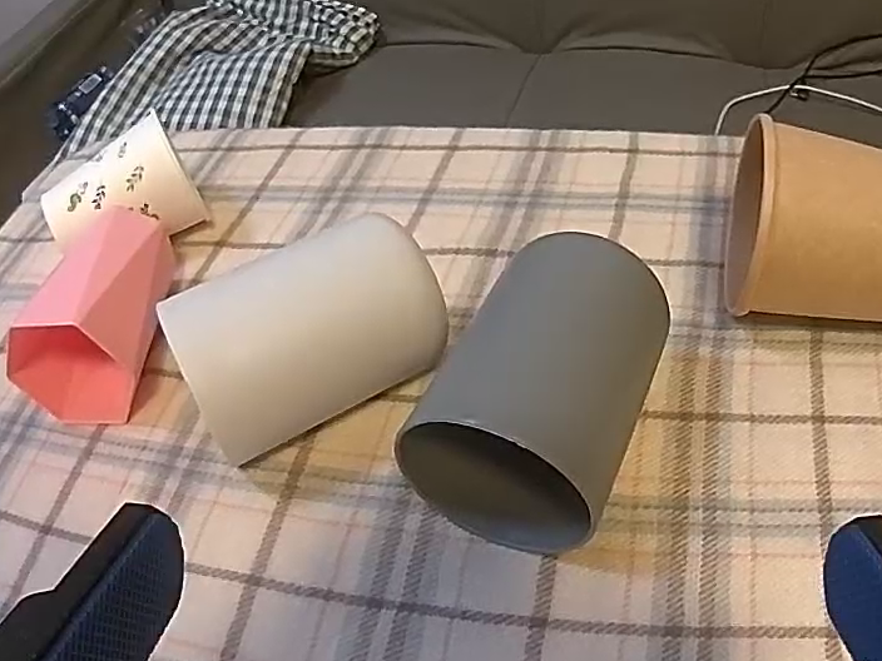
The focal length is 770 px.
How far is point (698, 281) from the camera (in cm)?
36.0
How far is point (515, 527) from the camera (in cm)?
27.1
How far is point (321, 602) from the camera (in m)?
0.254
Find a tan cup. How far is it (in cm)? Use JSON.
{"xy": [837, 227], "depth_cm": 28.5}
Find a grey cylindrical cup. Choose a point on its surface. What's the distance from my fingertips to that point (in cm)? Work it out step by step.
Where the fingertips would meet: pixel (513, 504), depth ≈ 12.9 cm
Grey cylindrical cup: pixel (518, 436), depth ≈ 22.2 cm
Forward = object depth − fingertip depth = 22.2 − 12.9 = 9.3 cm
Right of the fingertips ≈ 0.2 cm
Down from the fingertips ≈ 0.5 cm
Total distance = √(forward² + right² + down²) = √(9.3² + 0.2² + 0.5²) = 9.3 cm
